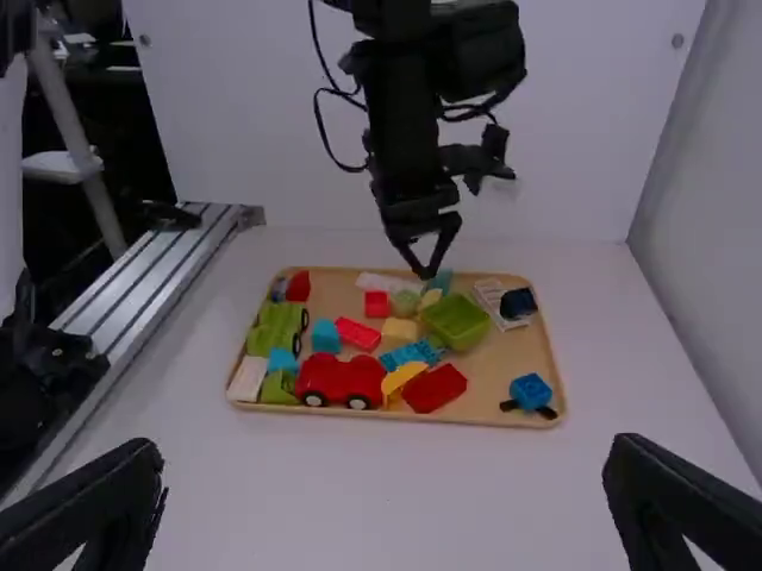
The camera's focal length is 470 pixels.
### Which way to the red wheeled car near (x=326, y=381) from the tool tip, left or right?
Left

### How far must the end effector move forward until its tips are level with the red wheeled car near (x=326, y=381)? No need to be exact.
About 339 millimeters

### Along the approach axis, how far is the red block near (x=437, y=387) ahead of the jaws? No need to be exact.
About 341 millimeters

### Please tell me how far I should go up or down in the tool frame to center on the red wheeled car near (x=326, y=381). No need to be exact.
Down 234 millimeters

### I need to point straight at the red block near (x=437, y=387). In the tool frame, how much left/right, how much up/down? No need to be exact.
Right 57 millimeters, then down 242 millimeters

